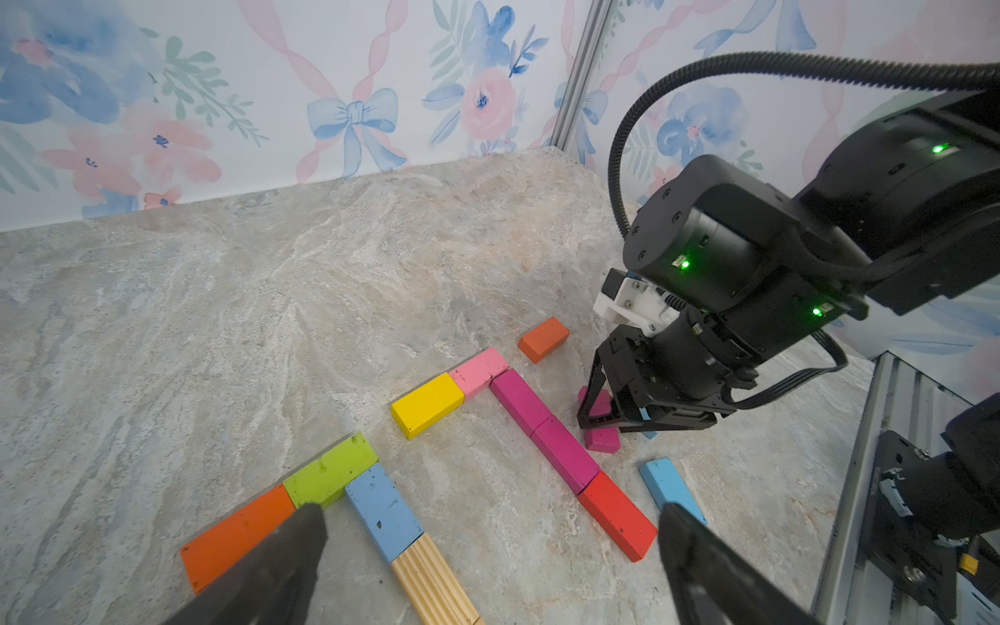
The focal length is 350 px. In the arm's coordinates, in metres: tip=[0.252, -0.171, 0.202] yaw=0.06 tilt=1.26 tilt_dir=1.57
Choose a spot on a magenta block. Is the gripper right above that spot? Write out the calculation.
Magenta block: at (553, 439)
Going straight down, the gripper lands at: (434, 618)
Error right in the picture ~ 0.092 m
Error up in the picture ~ 0.120 m
Picture right, in the arm's axes = (cos(yaw), sin(yaw)) = (cos(0.06), sin(0.06)) = (0.998, 0.060)
Picture up, in the arm's axes = (-sin(yaw), cos(yaw)) = (-0.060, 0.998)
Move = error right * picture right + error up * picture up = 0.092 * (0.998, 0.060) + 0.120 * (-0.060, 0.998) = (0.085, 0.125) m
Goal = tip + move = (0.252, -0.171) + (0.085, 0.125) = (0.337, -0.046) m
Length of the move = sqrt(0.085**2 + 0.125**2) = 0.151 m
Lined up (within 0.02 m)? 0.151 >= 0.02, so no
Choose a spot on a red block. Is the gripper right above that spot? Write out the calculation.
Red block: at (605, 502)
Going straight down, the gripper lands at: (434, 618)
Error right in the picture ~ 0.133 m
Error up in the picture ~ 0.072 m
Picture right, in the arm's axes = (cos(yaw), sin(yaw)) = (cos(0.06), sin(0.06)) = (0.998, 0.060)
Picture up, in the arm's axes = (-sin(yaw), cos(yaw)) = (-0.060, 0.998)
Move = error right * picture right + error up * picture up = 0.133 * (0.998, 0.060) + 0.072 * (-0.060, 0.998) = (0.128, 0.080) m
Goal = tip + move = (0.252, -0.171) + (0.128, 0.080) = (0.380, -0.091) m
Length of the move = sqrt(0.128**2 + 0.080**2) = 0.151 m
Lined up (within 0.02 m)? 0.151 >= 0.02, so no
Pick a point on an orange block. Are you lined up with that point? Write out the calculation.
Orange block: at (216, 550)
Going straight down, the gripper lands at: (434, 618)
Error right in the picture ~ -0.141 m
Error up in the picture ~ 0.026 m
Picture right, in the arm's axes = (cos(yaw), sin(yaw)) = (cos(0.06), sin(0.06)) = (0.998, 0.060)
Picture up, in the arm's axes = (-sin(yaw), cos(yaw)) = (-0.060, 0.998)
Move = error right * picture right + error up * picture up = -0.141 * (0.998, 0.060) + 0.026 * (-0.060, 0.998) = (-0.142, 0.017) m
Goal = tip + move = (0.252, -0.171) + (-0.142, 0.017) = (0.110, -0.154) m
Length of the move = sqrt((-0.142)**2 + 0.017**2) = 0.143 m
Lined up (within 0.02 m)? 0.143 >= 0.02, so no
